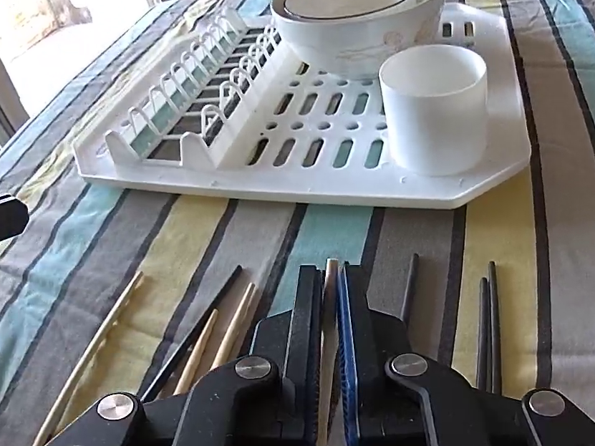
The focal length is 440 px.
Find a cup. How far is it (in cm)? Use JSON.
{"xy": [444, 107], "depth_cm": 24.0}
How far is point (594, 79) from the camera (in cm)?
34.0
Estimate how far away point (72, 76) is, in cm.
55.7
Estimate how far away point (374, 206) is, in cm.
26.8
